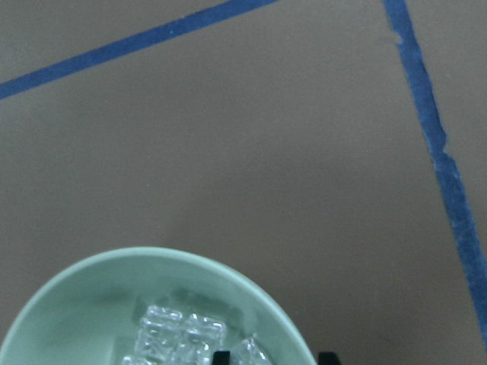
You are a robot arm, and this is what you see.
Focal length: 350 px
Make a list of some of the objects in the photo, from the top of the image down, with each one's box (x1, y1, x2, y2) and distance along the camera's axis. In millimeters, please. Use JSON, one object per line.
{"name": "light green bowl", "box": [0, 247, 316, 365], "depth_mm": 161}
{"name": "clear plastic block", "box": [135, 306, 183, 363], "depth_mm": 178}
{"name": "clear plastic block", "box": [172, 313, 227, 365], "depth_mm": 177}

